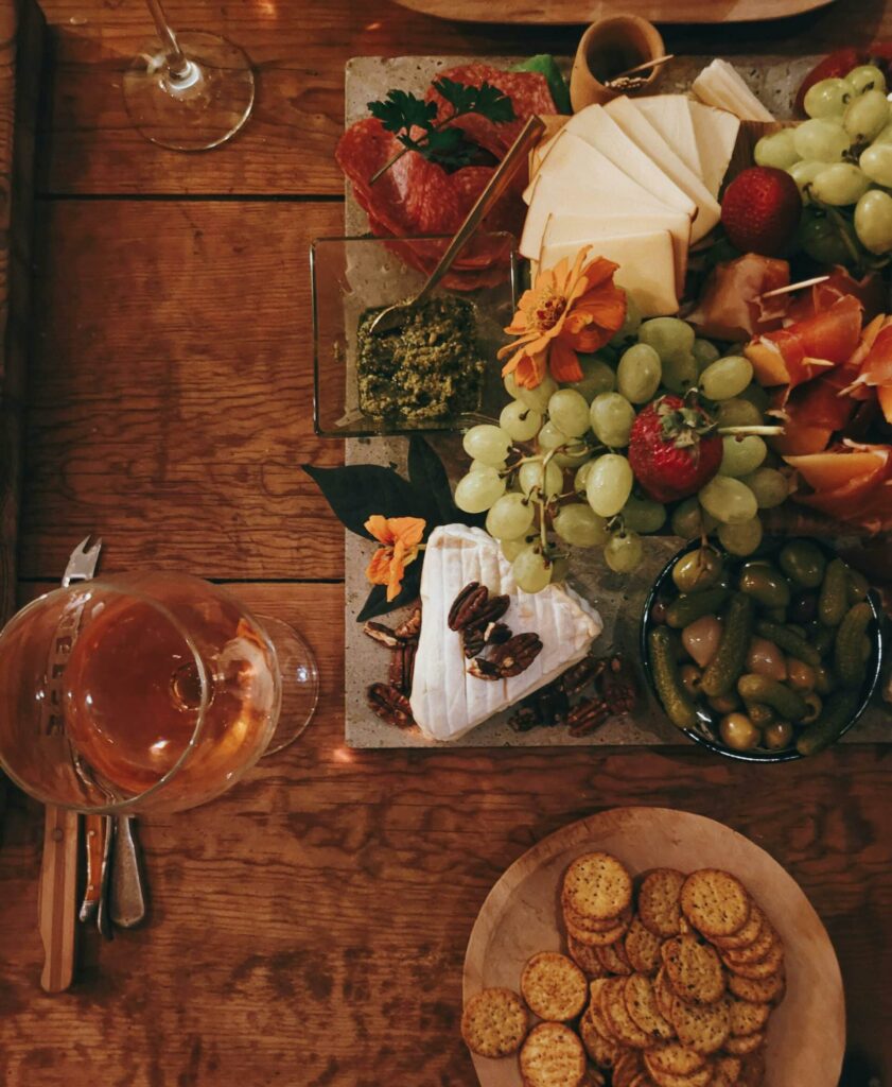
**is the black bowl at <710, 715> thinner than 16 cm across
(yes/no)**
yes

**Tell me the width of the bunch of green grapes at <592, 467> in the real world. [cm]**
9.0 cm

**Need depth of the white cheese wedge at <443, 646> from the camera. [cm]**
67.3 cm

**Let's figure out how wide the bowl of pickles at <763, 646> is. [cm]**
11.3 cm

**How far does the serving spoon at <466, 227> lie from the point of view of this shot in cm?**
62.5 cm

